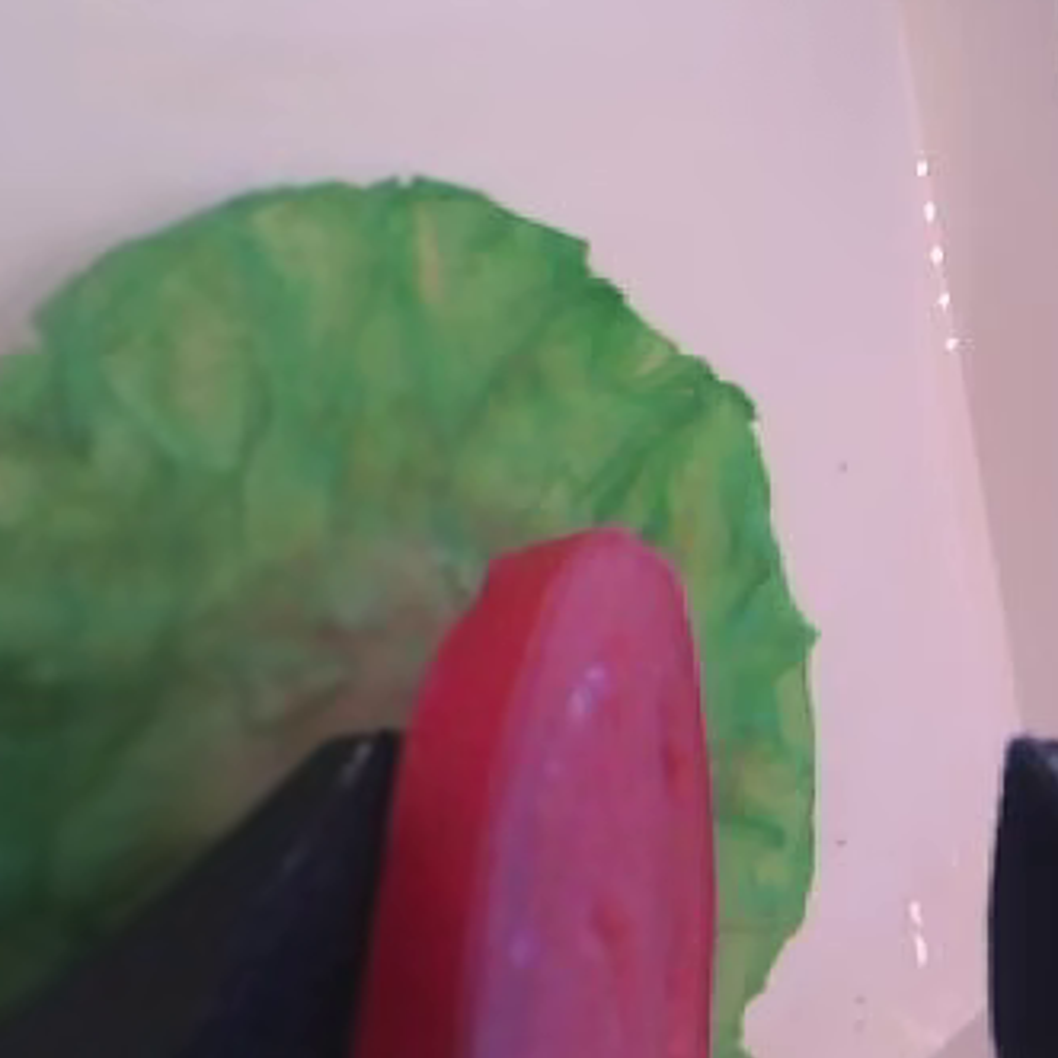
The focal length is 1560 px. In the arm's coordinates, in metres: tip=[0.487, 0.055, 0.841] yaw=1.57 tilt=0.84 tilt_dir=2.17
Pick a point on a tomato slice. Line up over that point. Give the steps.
Tomato slice: pixel (548, 922)
Going straight down, the gripper lands at: (406, 745)
Error right in the picture: about -0.018 m (measured parallel to the ground, though from here the point appears right of the landing spot)
Error up in the picture: about -0.005 m
Picture right, in the arm's axes = (cos(yaw), sin(yaw)) = (cos(1.57), sin(1.57)) = (0.001, 1.000)
Picture up, in the arm's axes = (-sin(yaw), cos(yaw)) = (-1.000, 0.001)
Move = error right * picture right + error up * picture up = -0.018 * (0.001, 1.000) + (-0.005) * (-1.000, 0.001) = (0.005, -0.018) m
New position = tip + move = (0.487, 0.055) + (0.005, -0.018) = (0.492, 0.037) m
Length of the move = sqrt(0.005^2 + (-0.018)^2) = 0.019 m
Lined up to begin with (within 0.02 m)? 0.019 < 0.02, so yes
